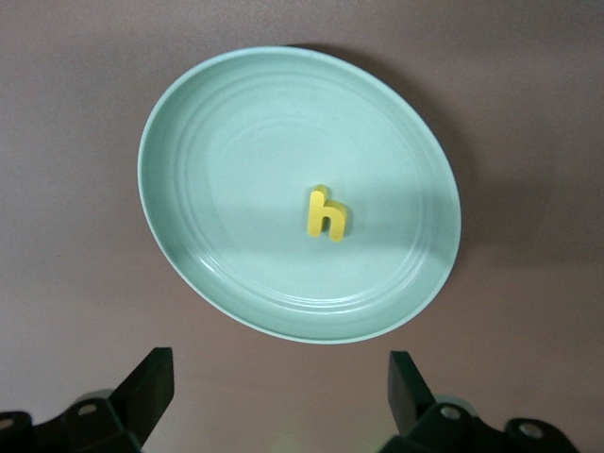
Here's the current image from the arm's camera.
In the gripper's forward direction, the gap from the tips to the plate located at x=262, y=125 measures six centimetres.
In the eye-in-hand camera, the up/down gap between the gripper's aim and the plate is twelve centimetres up.
